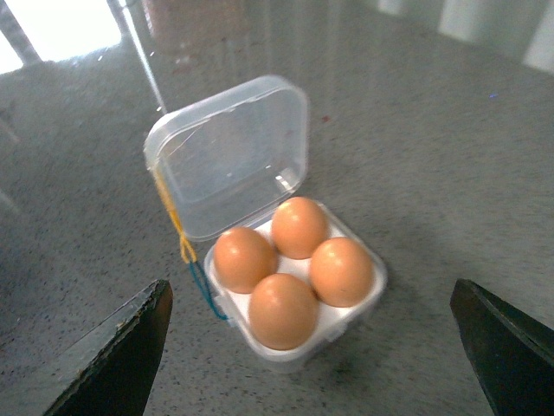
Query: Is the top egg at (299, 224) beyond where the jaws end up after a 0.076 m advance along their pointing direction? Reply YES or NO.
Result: YES
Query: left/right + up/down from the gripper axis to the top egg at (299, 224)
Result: right 0.006 m and down 0.055 m
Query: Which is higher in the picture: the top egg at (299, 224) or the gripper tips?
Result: the top egg at (299, 224)
